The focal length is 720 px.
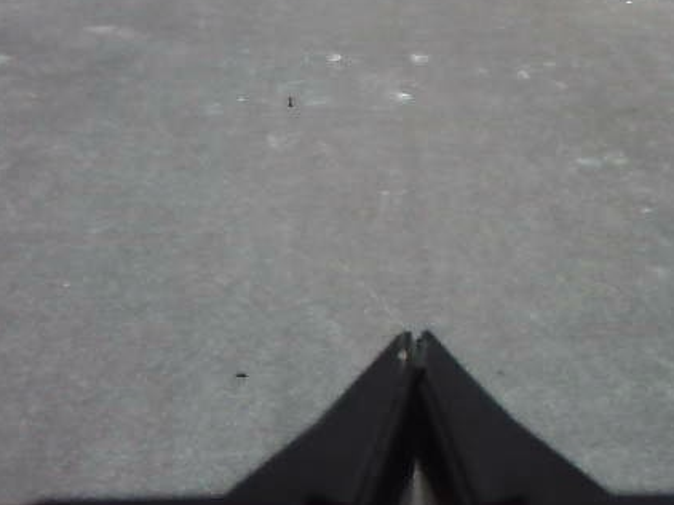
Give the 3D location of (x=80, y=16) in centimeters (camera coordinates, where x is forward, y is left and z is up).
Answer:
(60.9, 20.7, 19.3)

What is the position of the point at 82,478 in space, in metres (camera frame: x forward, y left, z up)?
(0.254, 0.083, -0.074)

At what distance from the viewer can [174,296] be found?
1.074ft

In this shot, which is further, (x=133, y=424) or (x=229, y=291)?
(x=229, y=291)

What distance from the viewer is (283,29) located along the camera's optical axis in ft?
1.945

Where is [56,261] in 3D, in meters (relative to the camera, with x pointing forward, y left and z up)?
(0.349, 0.127, -0.003)

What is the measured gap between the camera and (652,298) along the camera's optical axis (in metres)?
0.319

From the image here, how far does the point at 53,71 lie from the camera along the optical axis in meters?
0.520

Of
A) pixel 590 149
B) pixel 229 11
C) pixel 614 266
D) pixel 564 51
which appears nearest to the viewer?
pixel 614 266

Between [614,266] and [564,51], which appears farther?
[564,51]

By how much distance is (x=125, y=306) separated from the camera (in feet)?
1.060

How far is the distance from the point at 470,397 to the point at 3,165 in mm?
379

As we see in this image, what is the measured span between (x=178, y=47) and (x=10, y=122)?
14.6cm

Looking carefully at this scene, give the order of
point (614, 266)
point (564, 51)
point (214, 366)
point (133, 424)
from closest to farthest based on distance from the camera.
point (133, 424) → point (214, 366) → point (614, 266) → point (564, 51)

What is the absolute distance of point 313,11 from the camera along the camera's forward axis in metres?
0.631

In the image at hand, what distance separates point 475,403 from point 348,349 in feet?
0.651

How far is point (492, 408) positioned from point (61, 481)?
198 millimetres

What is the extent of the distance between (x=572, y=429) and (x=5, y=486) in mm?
192

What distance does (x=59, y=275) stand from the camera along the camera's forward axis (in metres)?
0.340

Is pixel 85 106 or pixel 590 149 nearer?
pixel 590 149

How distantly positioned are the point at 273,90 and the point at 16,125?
157 millimetres

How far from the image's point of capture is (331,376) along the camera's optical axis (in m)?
0.286

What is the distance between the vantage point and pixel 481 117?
0.466m
